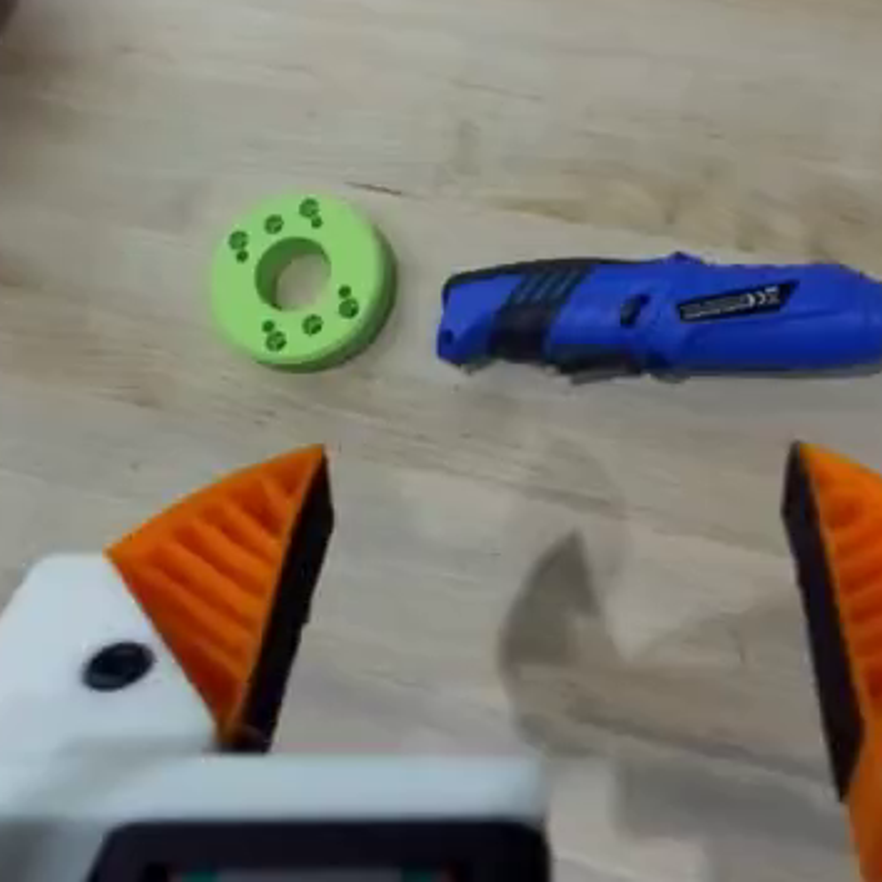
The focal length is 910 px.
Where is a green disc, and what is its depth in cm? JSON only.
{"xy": [302, 337], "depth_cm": 43.2}
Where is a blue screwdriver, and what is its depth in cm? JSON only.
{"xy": [584, 317], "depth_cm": 39.7}
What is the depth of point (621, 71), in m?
0.462
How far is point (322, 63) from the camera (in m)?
0.487
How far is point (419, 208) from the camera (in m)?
0.461
